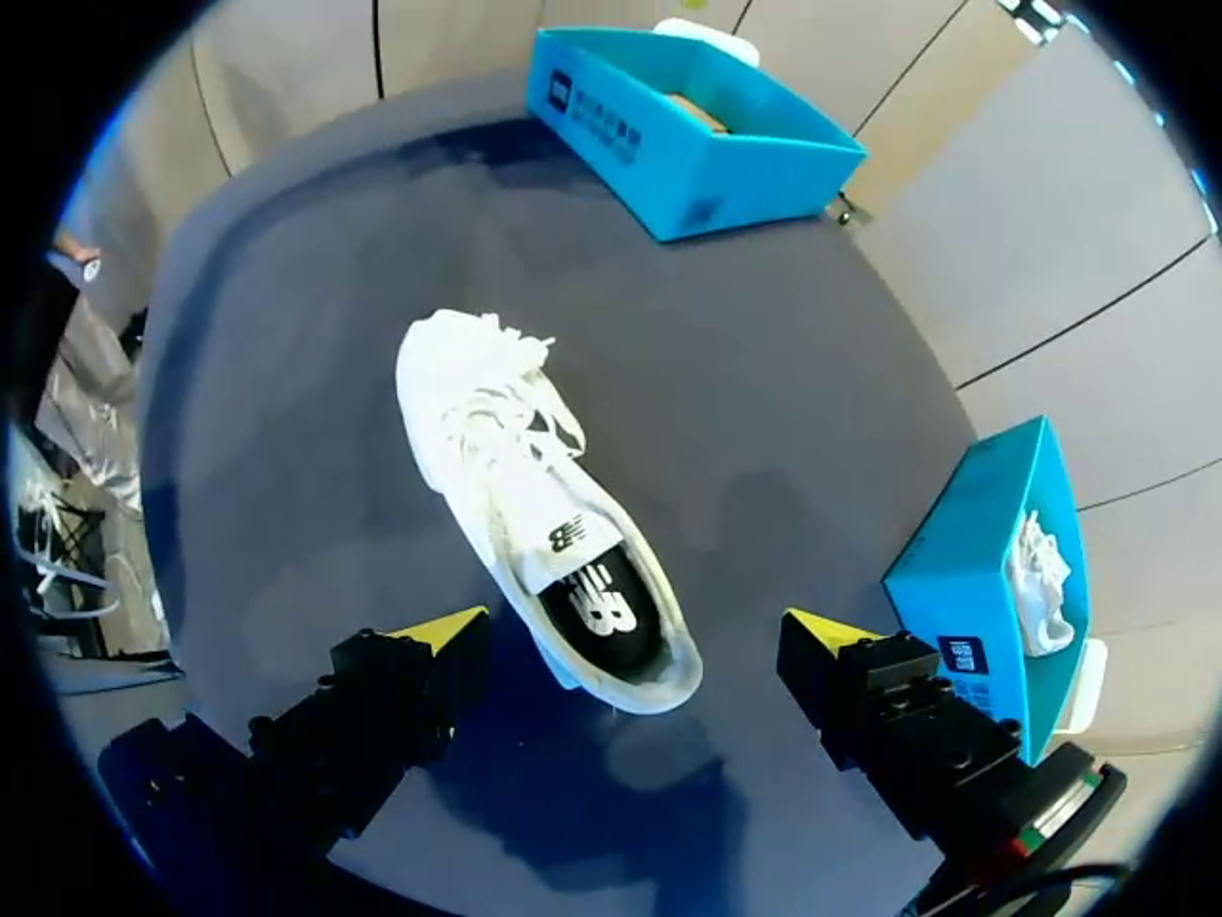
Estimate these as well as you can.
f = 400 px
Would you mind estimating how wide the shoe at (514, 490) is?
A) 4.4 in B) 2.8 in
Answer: B
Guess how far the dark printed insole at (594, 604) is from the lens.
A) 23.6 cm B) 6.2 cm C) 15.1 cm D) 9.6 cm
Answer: A
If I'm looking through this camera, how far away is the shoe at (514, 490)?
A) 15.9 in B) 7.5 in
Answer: B
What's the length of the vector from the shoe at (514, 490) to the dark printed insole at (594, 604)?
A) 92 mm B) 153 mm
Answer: A
